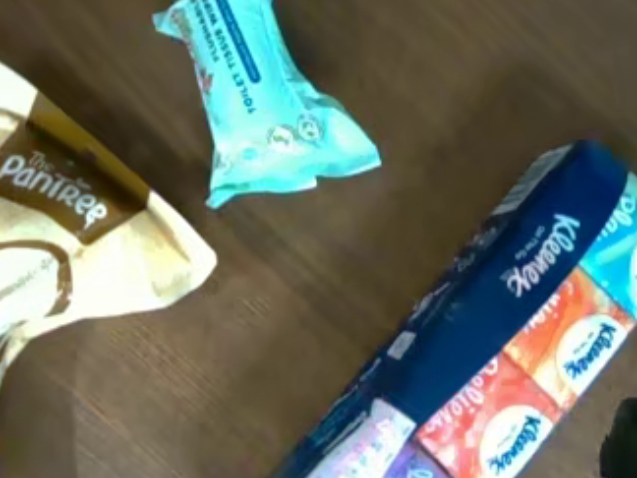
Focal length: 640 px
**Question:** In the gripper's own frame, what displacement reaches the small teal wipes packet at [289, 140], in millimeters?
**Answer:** left 3 mm, down 24 mm, forward 197 mm

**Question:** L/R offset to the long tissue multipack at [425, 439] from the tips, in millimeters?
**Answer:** right 53 mm

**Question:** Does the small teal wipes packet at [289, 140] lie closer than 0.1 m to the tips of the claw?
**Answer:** no

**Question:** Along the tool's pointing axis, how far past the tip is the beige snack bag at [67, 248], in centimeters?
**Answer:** 16.5 cm

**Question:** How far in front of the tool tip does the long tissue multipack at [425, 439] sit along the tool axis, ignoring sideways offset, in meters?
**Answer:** 0.126 m

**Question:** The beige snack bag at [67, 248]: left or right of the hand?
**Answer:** left

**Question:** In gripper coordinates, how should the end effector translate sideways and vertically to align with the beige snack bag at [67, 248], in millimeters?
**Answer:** left 97 mm, down 61 mm

